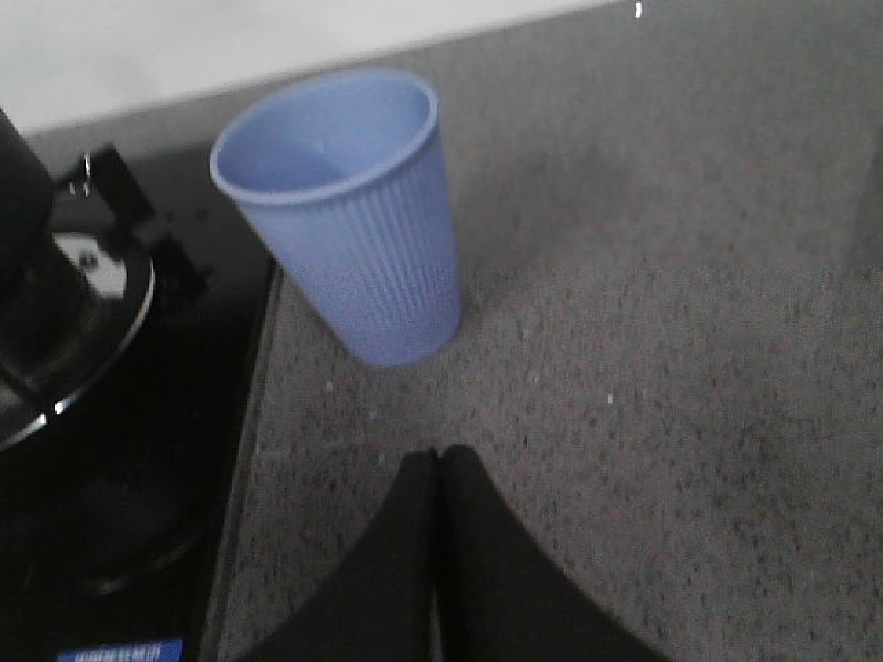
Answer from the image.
The real-world width of the cup is close to 7.0 centimetres.
End to end, the cup spans about 10.9 centimetres.
The distance between the lens and the cup is 21.0 centimetres.
